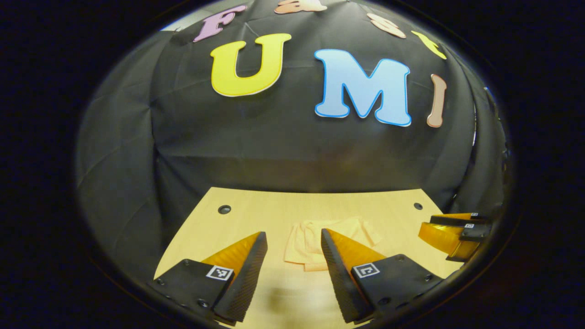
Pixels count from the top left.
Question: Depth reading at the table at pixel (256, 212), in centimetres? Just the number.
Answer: 54

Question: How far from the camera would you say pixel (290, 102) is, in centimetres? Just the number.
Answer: 50

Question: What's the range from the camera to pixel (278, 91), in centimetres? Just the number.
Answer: 48

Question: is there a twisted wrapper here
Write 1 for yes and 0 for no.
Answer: 0

